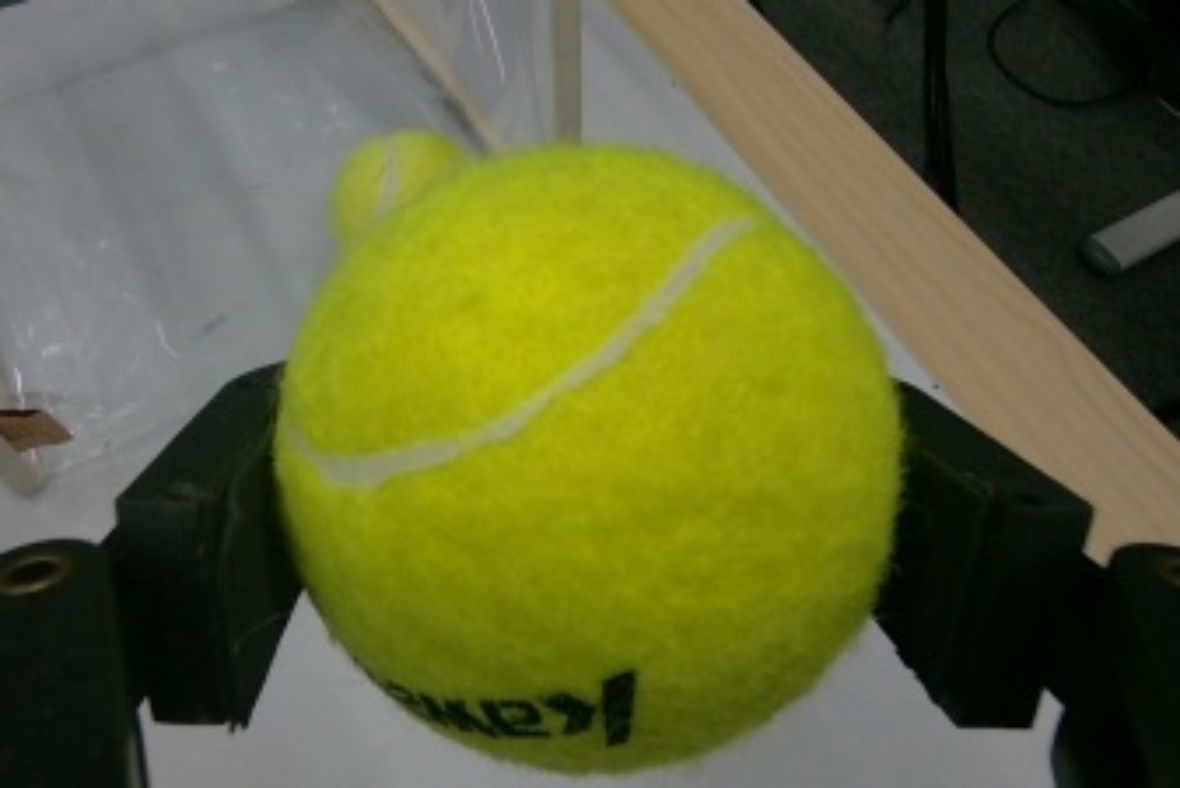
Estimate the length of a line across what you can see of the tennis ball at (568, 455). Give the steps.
True size ≈ 6.0 cm
Endpoints: (277, 421), (899, 495)
Size in the image = √((899 - 277)² + (495 - 421)²) = 626 px
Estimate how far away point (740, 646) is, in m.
0.06
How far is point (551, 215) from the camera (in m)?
0.07
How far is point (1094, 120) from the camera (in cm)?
128.1
